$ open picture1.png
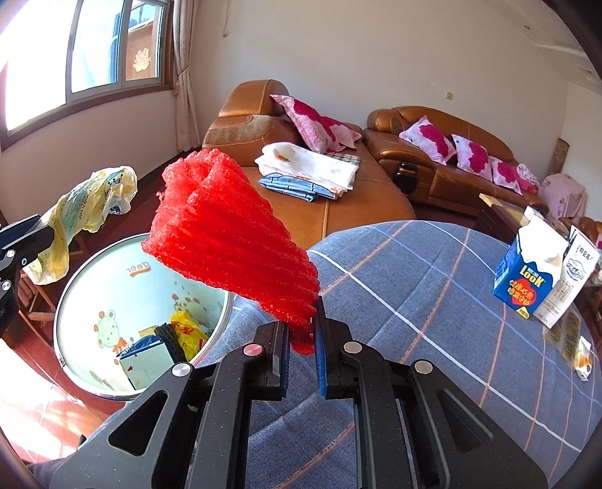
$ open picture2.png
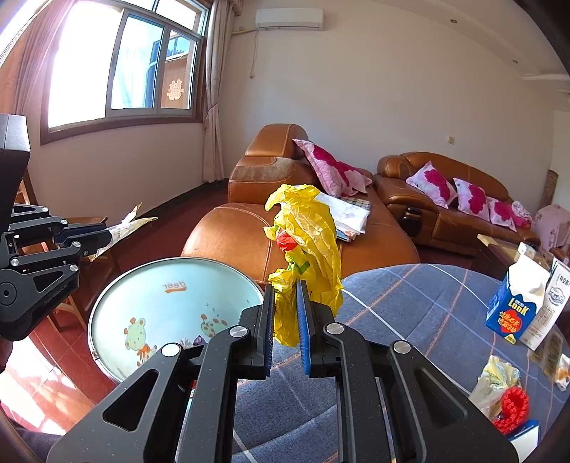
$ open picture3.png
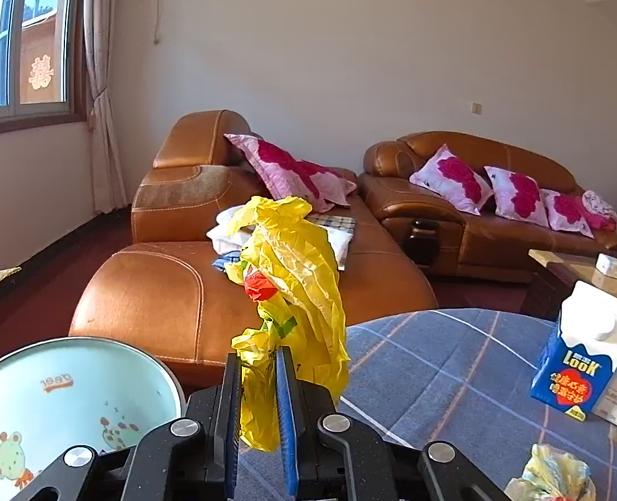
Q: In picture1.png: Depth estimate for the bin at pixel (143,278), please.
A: 28.5 centimeters.
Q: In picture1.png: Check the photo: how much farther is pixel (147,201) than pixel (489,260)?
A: 131.3 centimeters.
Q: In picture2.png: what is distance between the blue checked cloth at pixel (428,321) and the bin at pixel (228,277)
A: 27.4 centimeters.
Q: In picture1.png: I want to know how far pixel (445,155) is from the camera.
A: 164.6 centimeters.
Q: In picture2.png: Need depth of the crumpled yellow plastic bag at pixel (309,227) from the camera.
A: 13.4 centimeters.
